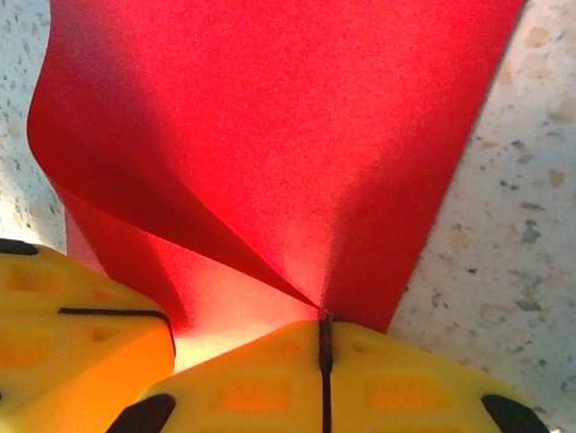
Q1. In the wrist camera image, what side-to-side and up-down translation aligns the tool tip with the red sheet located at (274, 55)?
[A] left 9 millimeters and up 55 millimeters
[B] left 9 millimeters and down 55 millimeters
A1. A

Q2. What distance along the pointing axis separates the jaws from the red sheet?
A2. 10 millimeters.

